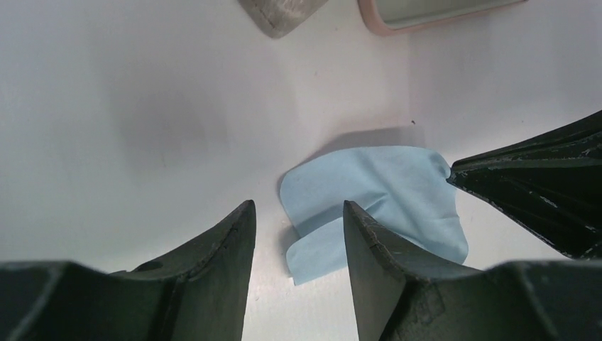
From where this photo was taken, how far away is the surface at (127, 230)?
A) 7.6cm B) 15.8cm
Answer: B)
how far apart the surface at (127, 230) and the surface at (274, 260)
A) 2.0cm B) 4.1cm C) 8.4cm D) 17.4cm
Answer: C)
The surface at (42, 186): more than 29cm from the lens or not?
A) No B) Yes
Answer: A)
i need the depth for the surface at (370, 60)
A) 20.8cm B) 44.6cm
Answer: A)
